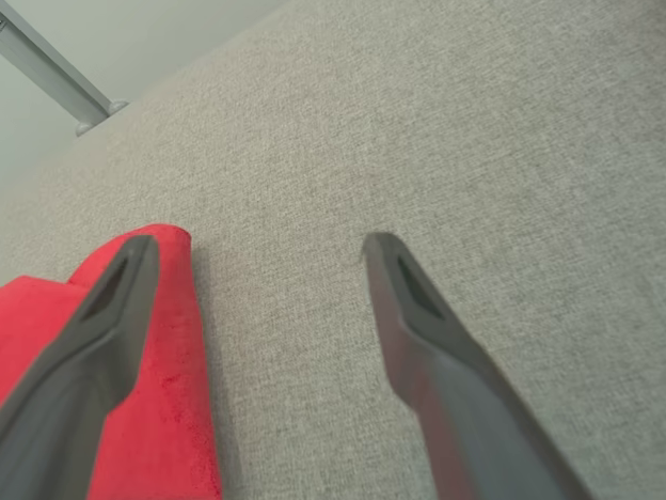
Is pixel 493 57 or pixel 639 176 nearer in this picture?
pixel 639 176

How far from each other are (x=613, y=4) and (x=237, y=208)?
17.7 centimetres

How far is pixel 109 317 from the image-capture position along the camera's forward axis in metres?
0.081

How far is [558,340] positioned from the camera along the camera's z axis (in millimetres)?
166

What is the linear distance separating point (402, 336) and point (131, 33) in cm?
71.6

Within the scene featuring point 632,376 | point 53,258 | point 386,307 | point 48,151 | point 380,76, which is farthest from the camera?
point 48,151

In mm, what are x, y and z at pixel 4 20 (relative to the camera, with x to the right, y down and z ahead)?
(-437, -307, 623)

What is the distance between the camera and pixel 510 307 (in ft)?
0.576

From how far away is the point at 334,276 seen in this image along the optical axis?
0.210 meters

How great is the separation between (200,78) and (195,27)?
35.9 cm

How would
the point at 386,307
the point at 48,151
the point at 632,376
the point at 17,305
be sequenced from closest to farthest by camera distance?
1. the point at 386,307
2. the point at 632,376
3. the point at 17,305
4. the point at 48,151

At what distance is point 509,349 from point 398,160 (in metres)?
0.089

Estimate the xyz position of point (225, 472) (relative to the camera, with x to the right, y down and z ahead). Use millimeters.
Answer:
(-39, 80, 193)

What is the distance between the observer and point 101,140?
0.400m

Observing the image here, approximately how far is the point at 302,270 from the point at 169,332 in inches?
2.30

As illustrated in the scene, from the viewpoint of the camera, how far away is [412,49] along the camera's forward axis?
260 millimetres

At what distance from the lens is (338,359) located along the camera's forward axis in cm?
19.3

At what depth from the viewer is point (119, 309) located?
83 mm

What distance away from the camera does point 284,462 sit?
18.5 centimetres

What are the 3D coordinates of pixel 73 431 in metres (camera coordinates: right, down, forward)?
(-0.034, 0.024, 0.067)

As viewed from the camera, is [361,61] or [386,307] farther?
[361,61]

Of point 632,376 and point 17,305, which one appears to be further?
point 17,305
